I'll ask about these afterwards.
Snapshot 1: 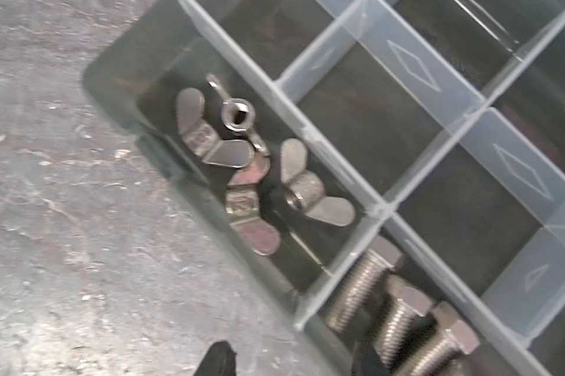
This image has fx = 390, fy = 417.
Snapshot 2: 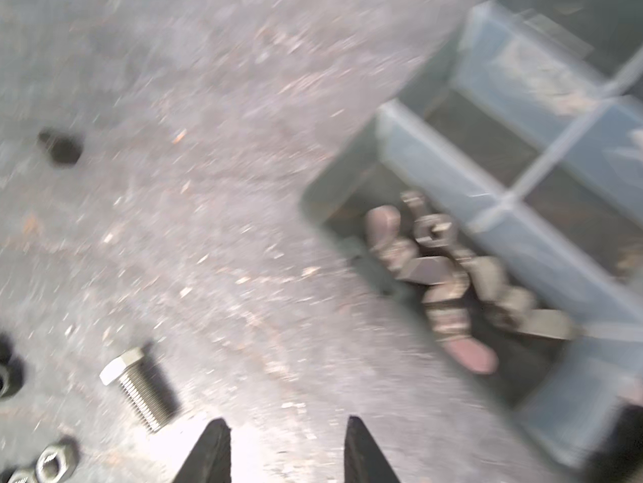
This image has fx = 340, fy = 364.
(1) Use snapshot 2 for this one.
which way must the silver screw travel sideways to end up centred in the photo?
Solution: right
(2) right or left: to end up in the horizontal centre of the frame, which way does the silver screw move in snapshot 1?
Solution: left
